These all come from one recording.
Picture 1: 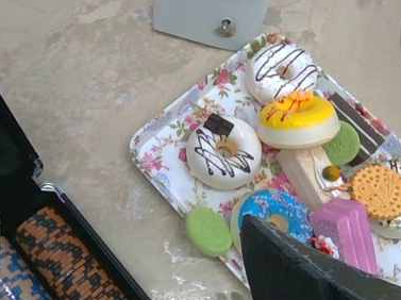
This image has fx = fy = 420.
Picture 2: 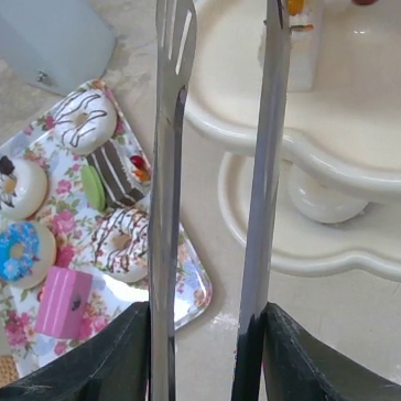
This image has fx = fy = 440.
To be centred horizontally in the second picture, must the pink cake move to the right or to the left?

Right

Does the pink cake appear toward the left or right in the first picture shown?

Right

